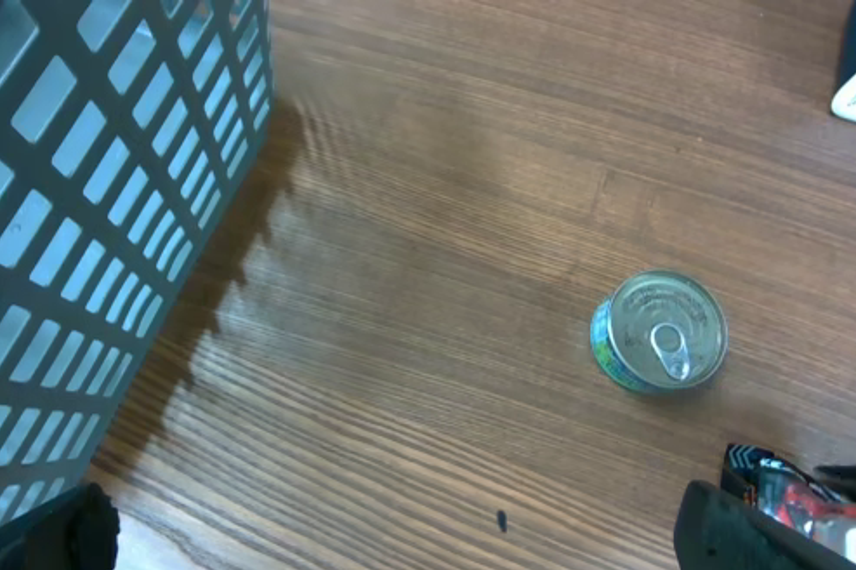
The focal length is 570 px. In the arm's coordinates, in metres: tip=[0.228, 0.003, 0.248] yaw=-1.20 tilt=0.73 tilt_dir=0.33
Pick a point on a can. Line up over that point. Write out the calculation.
Can: at (660, 324)
Spot straight below the gripper: (380, 485)
Offset right in the image ≈ 0.172 m
Offset up in the image ≈ 0.096 m
Image right, in the arm's axes = (cos(yaw), sin(yaw)) = (cos(-1.20), sin(-1.20)) = (0.362, -0.932)
Image up, in the arm's axes = (-sin(yaw), cos(yaw)) = (0.932, 0.362)
Move = offset right * image right + offset up * image up = 0.172 * (0.362, -0.932) + 0.096 * (0.932, 0.362) = (0.152, -0.126) m
Target = tip + move = (0.228, 0.003) + (0.152, -0.126) = (0.380, -0.123) m
Distance to move = sqrt(0.152^2 + (-0.126)^2) = 0.197 m
Already lined up (within 0.02 m)? 0.197 >= 0.02, so no
